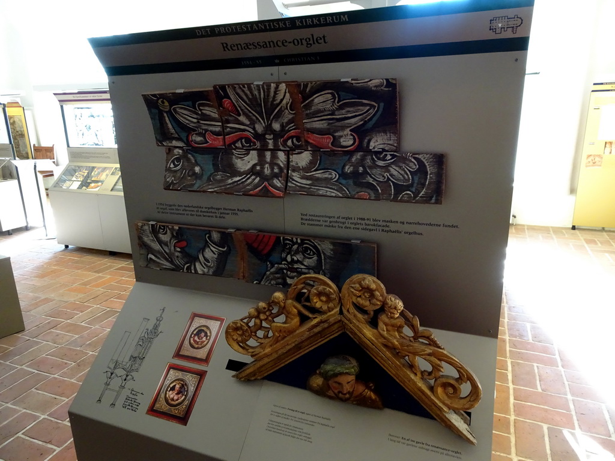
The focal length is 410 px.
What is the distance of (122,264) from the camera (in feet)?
17.1

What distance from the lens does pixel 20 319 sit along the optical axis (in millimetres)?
3553

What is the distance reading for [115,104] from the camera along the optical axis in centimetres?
172

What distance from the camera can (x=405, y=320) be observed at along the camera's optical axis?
1.20 meters

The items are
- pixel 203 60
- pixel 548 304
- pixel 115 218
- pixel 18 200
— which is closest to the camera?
pixel 203 60

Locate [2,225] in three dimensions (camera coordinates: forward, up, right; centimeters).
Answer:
(634, 7, -472)

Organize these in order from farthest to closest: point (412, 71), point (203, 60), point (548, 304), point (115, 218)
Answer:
point (115, 218) → point (548, 304) → point (203, 60) → point (412, 71)

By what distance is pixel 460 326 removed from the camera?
138 cm

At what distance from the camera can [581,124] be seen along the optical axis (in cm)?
643

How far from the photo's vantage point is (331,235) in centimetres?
147

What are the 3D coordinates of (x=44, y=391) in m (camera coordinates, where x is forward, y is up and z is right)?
(2.74, -1.08, -1.76)

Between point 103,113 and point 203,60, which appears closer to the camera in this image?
point 203,60

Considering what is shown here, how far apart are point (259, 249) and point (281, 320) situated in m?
0.28

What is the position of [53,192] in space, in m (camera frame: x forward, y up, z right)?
(5.51, 0.51, -3.42)

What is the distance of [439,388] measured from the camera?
115 cm

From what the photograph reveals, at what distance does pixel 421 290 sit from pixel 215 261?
0.81 metres

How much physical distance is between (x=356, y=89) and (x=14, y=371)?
322 cm

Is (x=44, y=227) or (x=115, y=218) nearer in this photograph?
(x=115, y=218)

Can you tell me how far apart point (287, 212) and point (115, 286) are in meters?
3.64

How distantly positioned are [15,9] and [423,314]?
1266cm

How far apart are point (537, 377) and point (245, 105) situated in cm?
273

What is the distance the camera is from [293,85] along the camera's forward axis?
1327 mm
